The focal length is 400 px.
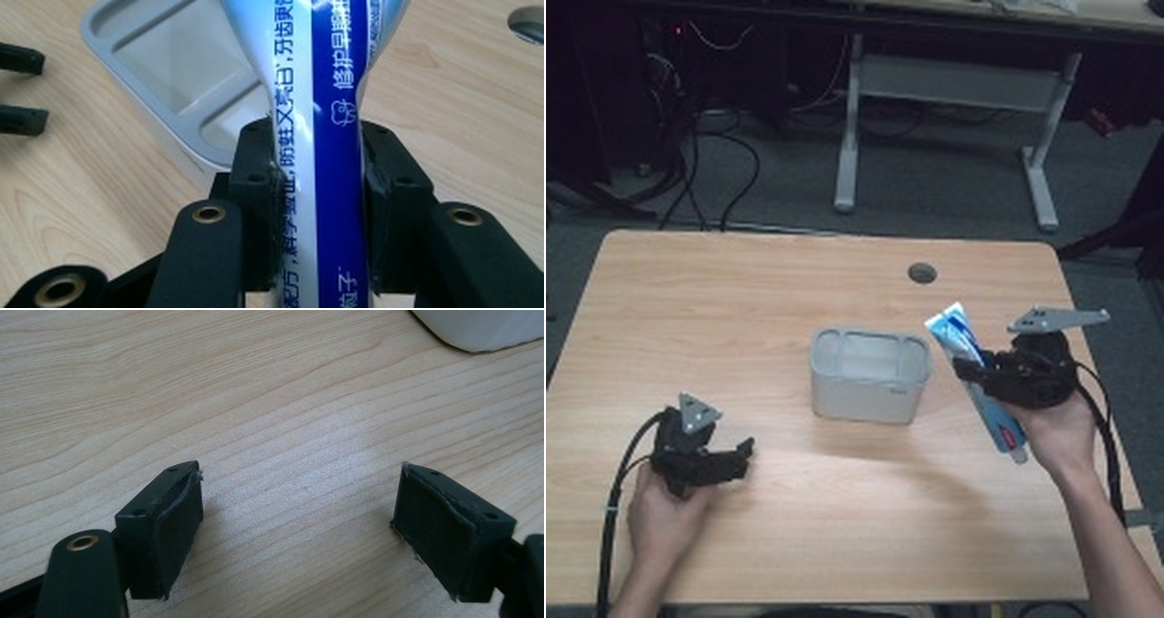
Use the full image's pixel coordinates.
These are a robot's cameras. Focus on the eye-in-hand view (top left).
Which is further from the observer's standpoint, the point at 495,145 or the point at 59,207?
the point at 59,207

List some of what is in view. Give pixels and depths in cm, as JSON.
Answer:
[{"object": "grey lidded box", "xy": [169, 57], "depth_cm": 19.9}]

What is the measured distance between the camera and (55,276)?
0.063 metres

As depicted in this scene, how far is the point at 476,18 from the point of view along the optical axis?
1.089 ft

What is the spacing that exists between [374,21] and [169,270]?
63 millimetres

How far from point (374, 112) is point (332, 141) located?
0.224m

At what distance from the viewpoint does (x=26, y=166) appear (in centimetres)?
31.6

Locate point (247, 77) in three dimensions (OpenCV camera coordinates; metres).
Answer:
(-0.010, -0.034, 0.177)

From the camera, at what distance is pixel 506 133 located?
0.273m

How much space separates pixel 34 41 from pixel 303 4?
403mm

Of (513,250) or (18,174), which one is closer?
(513,250)

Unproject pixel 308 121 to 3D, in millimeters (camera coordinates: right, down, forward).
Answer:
(8, -7, 83)

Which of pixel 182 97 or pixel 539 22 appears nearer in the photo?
pixel 182 97

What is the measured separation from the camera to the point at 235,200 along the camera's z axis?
77 mm

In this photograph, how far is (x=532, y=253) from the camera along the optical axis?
230 millimetres

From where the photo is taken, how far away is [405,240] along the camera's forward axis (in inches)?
3.05

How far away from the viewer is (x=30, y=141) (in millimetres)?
328

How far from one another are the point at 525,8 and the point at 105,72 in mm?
373
